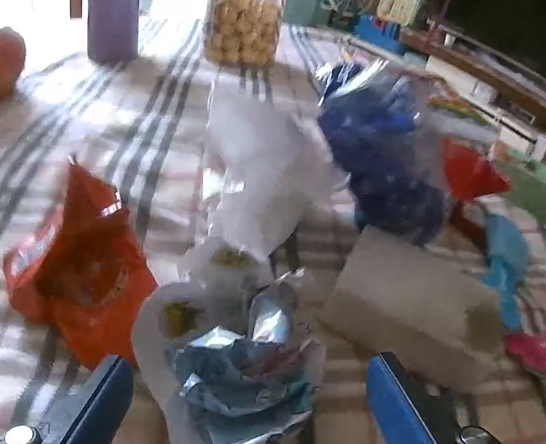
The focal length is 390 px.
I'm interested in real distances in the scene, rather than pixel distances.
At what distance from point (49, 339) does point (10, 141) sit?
0.552 ft

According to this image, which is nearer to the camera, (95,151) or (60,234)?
(60,234)

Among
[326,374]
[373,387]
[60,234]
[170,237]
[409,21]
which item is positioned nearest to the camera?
[373,387]

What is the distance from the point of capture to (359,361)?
157 mm

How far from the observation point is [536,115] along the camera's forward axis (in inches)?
47.14

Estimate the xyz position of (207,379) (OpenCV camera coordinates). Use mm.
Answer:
(-19, 45, 105)

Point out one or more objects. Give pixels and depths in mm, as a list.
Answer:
- open orange snack bag [73, 257]: 137 mm
- crumpled blue-and-silver wrapper [245, 379]: 106 mm
- brown box [411, 308]: 149 mm

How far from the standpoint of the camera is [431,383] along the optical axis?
0.153 metres

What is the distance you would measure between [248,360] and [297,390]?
0.020 m

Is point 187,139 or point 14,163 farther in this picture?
point 187,139

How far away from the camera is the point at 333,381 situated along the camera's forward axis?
0.147m

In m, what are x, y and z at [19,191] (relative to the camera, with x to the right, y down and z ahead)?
(-0.146, -0.021, 0.193)

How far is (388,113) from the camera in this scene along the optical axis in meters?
0.136

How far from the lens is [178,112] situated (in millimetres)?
310

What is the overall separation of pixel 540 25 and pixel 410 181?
5.358 ft

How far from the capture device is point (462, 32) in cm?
143.9

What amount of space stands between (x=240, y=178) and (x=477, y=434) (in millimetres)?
129

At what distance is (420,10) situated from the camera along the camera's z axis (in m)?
1.557
